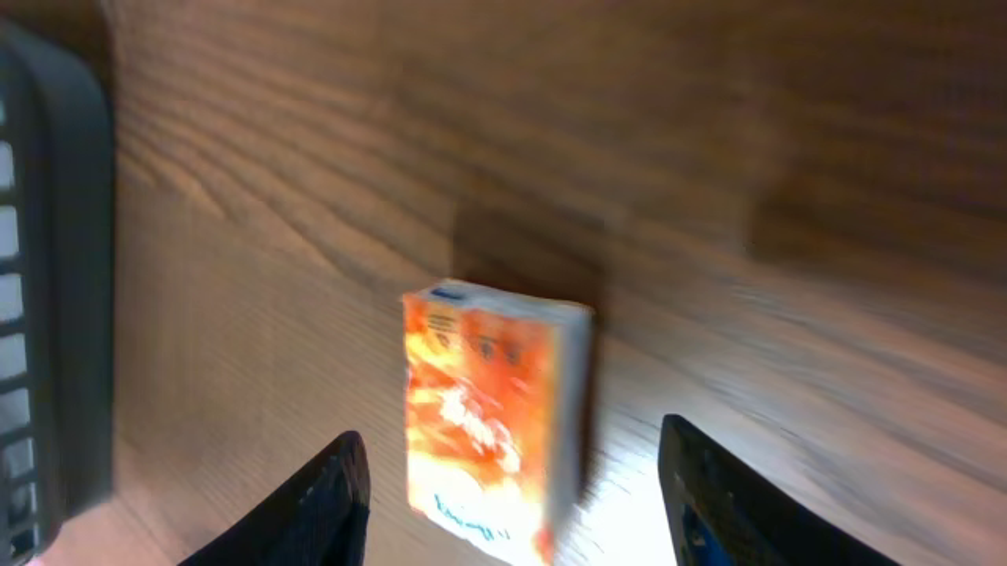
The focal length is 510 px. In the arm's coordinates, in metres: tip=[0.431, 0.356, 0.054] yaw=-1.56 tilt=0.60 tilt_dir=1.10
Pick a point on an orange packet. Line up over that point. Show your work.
Orange packet: at (497, 345)
Spot straight below the gripper: (615, 370)
Error right in the image ≈ -0.021 m
Error up in the image ≈ 0.012 m
Image right, in the arm's axes = (cos(yaw), sin(yaw)) = (cos(-1.56), sin(-1.56)) = (0.011, -1.000)
Image up, in the arm's axes = (-sin(yaw), cos(yaw)) = (1.000, 0.011)
Move = error right × image right + error up × image up = -0.021 × (0.011, -1.000) + 0.012 × (1.000, 0.011) = (0.012, 0.021) m
New position = tip + move = (0.431, 0.356) + (0.012, 0.021) = (0.443, 0.377) m
Length of the move = √(0.012² + 0.021²) = 0.024 m
Already lined up (within 0.02 m)? 0.024 ≥ 0.02, so no
